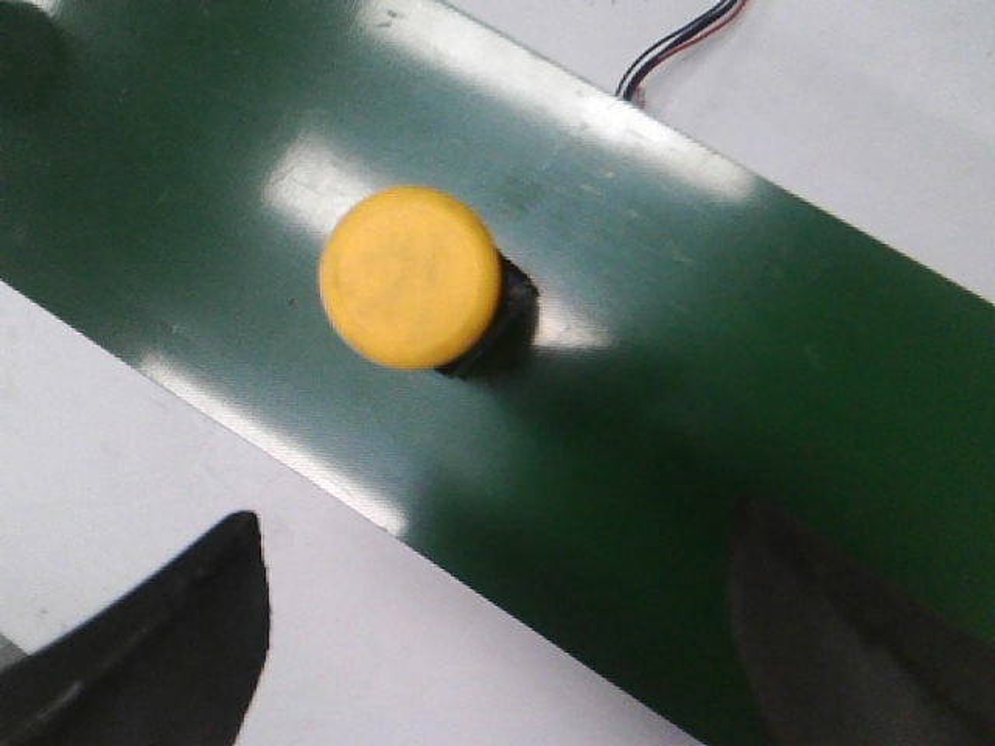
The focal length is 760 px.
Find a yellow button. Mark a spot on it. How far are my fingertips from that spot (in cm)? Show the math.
Where the fingertips would meet: at (512, 565), depth: about 11.7 cm
Yellow button: at (409, 272), depth: about 13.1 cm
Forward = object depth - fingertip depth = 13.1 - 11.7 = 1.4 cm
Right of the fingertips: about -1.7 cm
Down from the fingertips: about -4.6 cm
Distance = sqrt(forward^2 + right^2 + down^2) = sqrt(1.4^2 + (-1.7)^2 + (-4.6)^2) = 5.1 cm
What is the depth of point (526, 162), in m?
0.230
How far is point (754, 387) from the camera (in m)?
0.222
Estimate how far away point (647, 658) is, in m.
0.224
